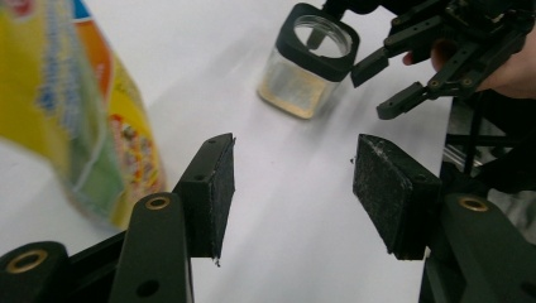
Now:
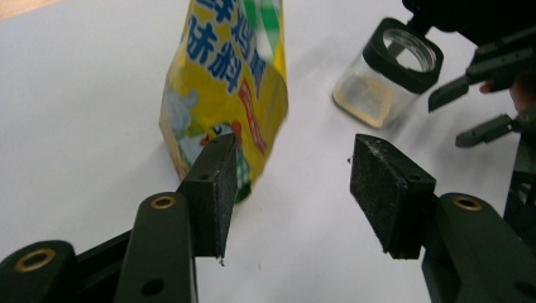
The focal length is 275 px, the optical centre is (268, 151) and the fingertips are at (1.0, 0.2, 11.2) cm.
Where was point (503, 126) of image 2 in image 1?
[418, 94]
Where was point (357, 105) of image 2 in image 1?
[284, 97]
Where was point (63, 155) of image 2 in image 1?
out of view
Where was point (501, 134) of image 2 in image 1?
[418, 102]
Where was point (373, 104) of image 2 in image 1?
[302, 94]
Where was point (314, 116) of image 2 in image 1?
[237, 115]
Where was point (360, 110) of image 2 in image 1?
[289, 102]
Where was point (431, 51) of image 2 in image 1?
[347, 34]
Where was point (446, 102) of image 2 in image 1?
[371, 77]
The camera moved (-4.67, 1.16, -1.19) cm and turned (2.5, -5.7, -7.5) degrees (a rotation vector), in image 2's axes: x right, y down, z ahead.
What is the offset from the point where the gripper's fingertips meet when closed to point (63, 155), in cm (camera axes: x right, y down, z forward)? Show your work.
Same point in image 1: out of view, so can't triangulate
Depth ≈ 21.0 cm
Right of the camera = (x - centre x) × depth / focal length = (63 - 268) × 21.0 / 275 = -15.7 cm
Down from the camera = (y - centre y) × depth / focal length = (155 - 151) × 21.0 / 275 = 0.3 cm
From the fingertips = (right, down, depth) - fingertips = (-15.7, 0.3, 21.0) - (1.0, 0.2, 11.2) = (-16.7, 0.1, 9.8) cm
Would the fingertips close on that exact spot? no
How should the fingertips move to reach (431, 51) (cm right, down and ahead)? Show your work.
Same point in image 1: (347, 34)
Lens distortion: small
Corrected for the turn = (347, 34) rotated by (-2.5, 5.7, 7.5) degrees = (390, 57)
Parallax in x = 390 - 431 = -41 px
Pixels from centre = 390 - 268 = 122 px
Depth = (focal length × move right - pixels from centre × move ahead) / parallax = (275 × (-4.67) - 122 × (-1.19)) / (-41) = (-1284.25 - (-145.18)) / (-41) = -1139.07 / (-41) = 27.8 cm
Right of the camera ≈ 16.7 cm
Down from the camera ≈ -10.3 cm
From the fingertips = (right, down, depth) - fingertips = (16.7, -10.3, 27.8) - (1.0, 0.2, 11.2) = (15.7, -10.5, 16.6) cm
Would the fingertips close on that exact spot? no
